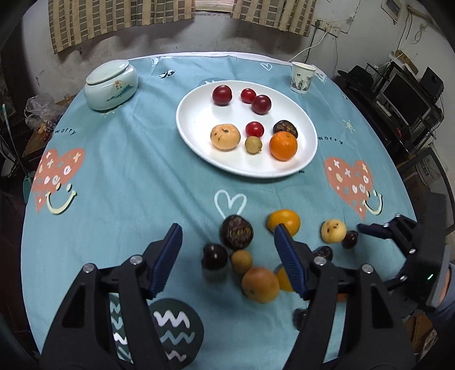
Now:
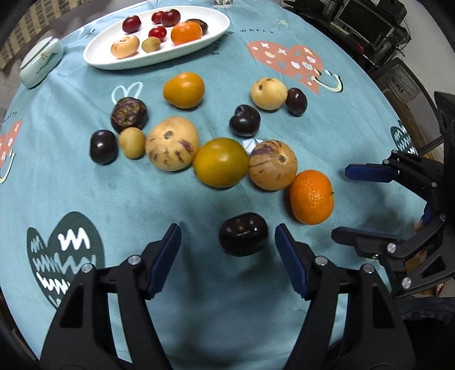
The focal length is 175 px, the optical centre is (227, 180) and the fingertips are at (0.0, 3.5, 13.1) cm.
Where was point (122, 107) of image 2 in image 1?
[235, 227]
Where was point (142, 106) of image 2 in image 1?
[251, 231]
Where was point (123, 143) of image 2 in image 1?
[237, 264]
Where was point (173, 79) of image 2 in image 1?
[277, 211]
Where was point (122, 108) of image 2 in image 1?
[235, 228]
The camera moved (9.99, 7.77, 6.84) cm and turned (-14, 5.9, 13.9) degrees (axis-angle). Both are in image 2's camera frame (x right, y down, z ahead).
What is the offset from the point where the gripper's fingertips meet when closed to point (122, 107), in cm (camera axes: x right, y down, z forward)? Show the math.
Match in image 1: (235, 227)
Lens distortion: too large to triangulate
Estimated depth ≈ 13.9 cm
Right of the camera ≈ -10.3 cm
Down from the camera ≈ -7.2 cm
Offset = (right, down, depth) − fingertips = (-10.3, -7.2, 13.9) − (0.0, 3.5, 13.1) = (-10.3, -10.7, 0.8) cm
Is that point where the fingertips would close? no
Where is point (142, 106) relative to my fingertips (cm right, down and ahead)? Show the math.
Match in image 1: (251, 231)
Lens distortion: too large to triangulate
Estimated depth ≈ 14.6 cm
Right of the camera ≈ -8.3 cm
Down from the camera ≈ -7.2 cm
Offset = (right, down, depth) − fingertips = (-8.3, -7.2, 14.6) − (0.0, 3.5, 13.1) = (-8.3, -10.7, 1.5) cm
Is that point where the fingertips would close? no
